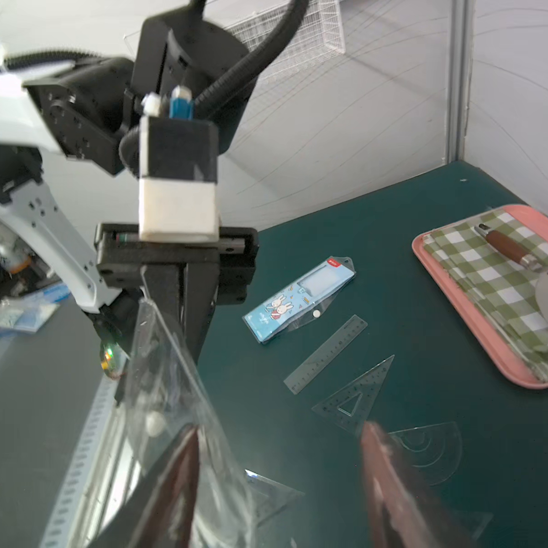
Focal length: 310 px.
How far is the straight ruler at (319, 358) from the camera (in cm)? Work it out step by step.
Actual size ≈ 16.3 cm
Edge pixels: (289, 388), (361, 318)
Size in the image = √((361 - 289)² + (388 - 318)²) = 100 px
Depth = focal length × actual size / size in the image = 310 × 16.3 / 100 = 50.5 cm
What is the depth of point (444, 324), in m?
0.478
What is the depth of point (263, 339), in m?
0.547
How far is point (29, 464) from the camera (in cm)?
49.7
